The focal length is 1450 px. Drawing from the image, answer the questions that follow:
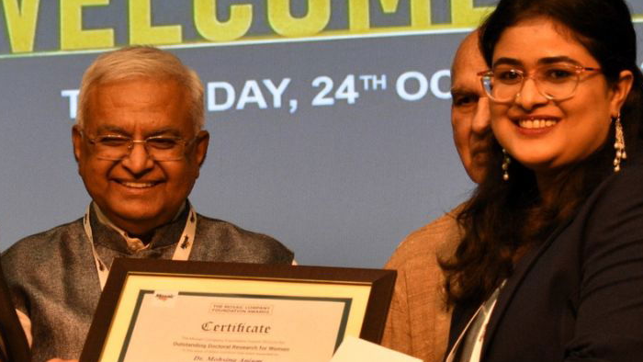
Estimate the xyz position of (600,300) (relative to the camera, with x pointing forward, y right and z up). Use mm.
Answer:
(2400, 458, -197)

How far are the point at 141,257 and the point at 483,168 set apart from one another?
30.5 inches

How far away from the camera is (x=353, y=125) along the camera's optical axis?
437 centimetres

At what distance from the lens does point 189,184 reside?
10.5 feet

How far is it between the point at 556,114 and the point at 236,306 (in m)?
0.72

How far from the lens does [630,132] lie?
8.58ft

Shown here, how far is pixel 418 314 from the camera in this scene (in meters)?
3.08

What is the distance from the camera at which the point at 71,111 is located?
444cm

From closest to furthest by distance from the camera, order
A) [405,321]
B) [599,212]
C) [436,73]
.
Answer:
[599,212]
[405,321]
[436,73]

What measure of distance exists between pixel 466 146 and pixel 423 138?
2.99 feet

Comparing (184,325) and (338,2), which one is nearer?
(184,325)

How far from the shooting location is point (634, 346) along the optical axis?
2.34m

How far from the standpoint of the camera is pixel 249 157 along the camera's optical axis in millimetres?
4405

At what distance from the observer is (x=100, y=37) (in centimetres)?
444

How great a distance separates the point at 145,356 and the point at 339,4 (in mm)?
1891

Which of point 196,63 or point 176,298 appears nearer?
point 176,298

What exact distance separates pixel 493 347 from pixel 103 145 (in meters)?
1.05

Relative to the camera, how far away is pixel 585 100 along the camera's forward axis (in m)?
2.58

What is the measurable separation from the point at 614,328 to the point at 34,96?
100 inches

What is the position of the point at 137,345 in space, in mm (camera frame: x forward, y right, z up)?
(2786, -355, -316)

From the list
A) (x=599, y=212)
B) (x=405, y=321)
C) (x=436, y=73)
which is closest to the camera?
(x=599, y=212)

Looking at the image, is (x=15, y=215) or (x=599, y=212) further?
(x=15, y=215)

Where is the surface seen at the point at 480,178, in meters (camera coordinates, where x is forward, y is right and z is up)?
(3.20, 0.35, 0.01)
